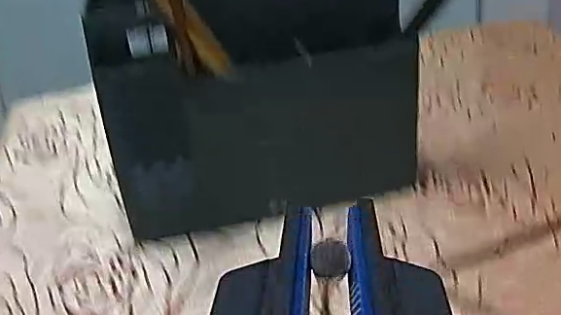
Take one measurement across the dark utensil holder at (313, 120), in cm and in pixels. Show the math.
Real size ≈ 20.5 cm
Opposite edges: (102, 119), (417, 65)
Apparent size = √((417 − 102)² + (119 − 65)²) = 320 px
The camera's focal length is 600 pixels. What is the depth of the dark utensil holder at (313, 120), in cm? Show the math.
Depth = focal length × real size ÷ apparent size = 600 × 20.5 ÷ 320 = 38.4 cm
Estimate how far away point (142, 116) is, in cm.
35.4
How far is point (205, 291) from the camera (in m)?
0.34
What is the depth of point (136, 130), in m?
0.36
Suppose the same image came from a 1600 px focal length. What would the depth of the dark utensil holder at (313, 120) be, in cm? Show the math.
Depth = focal length × real size ÷ apparent size = 1600 × 20.5 ÷ 320 = 102.5 cm
